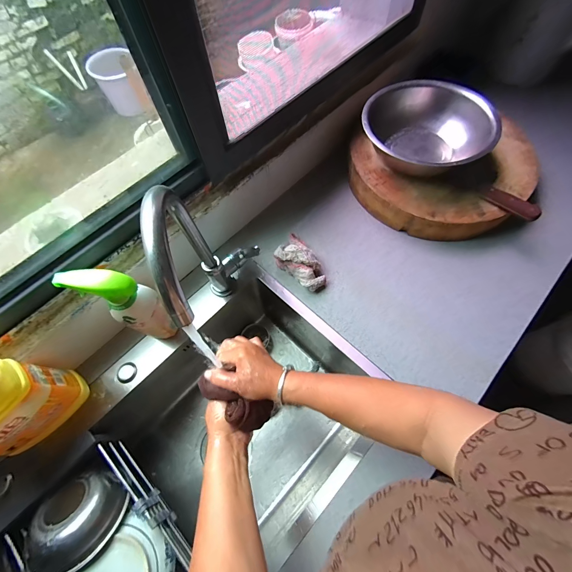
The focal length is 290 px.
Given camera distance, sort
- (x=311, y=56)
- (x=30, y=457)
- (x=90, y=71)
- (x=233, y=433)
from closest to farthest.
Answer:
(x=233, y=433) < (x=30, y=457) < (x=311, y=56) < (x=90, y=71)

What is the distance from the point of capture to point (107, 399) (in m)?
0.545

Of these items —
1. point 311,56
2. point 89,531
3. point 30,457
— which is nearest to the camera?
point 89,531

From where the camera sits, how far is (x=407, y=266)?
635 mm

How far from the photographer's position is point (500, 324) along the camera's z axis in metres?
0.564

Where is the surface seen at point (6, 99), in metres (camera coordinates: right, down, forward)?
(-1.828, -1.223, 1.882)

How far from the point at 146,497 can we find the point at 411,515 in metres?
0.481

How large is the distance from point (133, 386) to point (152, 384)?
0.450ft

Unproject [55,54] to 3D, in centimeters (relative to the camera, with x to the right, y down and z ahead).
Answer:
(-150.6, -151.1, 187.5)

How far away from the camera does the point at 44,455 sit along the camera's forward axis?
0.509m

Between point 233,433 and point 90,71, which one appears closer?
point 233,433

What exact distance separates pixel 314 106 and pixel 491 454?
0.669 m

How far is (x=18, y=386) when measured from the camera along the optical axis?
392mm

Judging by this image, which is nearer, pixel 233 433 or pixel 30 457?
pixel 233 433

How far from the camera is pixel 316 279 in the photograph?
1.943 ft

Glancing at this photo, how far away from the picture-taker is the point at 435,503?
0.777 feet

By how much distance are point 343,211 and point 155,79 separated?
1.496ft

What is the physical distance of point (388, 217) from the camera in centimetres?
65.3

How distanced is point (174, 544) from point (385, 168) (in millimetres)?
839

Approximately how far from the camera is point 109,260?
483 mm

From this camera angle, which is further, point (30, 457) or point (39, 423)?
point (30, 457)

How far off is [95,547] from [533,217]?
96.2 centimetres

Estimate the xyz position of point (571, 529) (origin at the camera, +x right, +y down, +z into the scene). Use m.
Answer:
(0.152, 0.129, 0.153)
